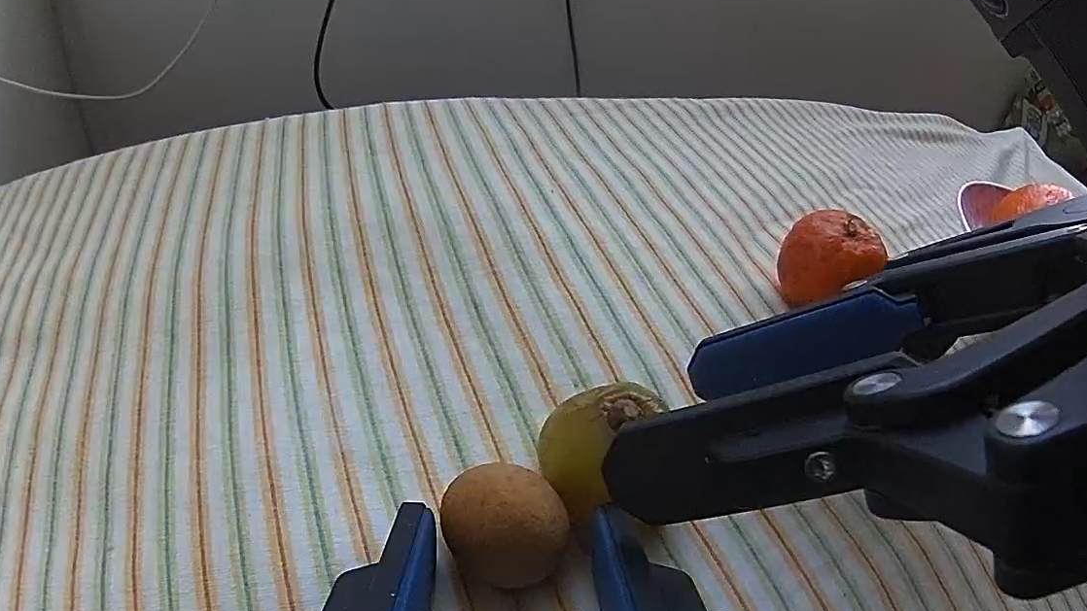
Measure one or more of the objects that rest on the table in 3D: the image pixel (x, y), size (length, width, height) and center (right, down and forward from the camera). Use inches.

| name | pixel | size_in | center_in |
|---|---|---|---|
| brown round fruit | [503, 526] | [0.9, 0.9, 0.7] | [-0.3, 1.8, 4.5] |

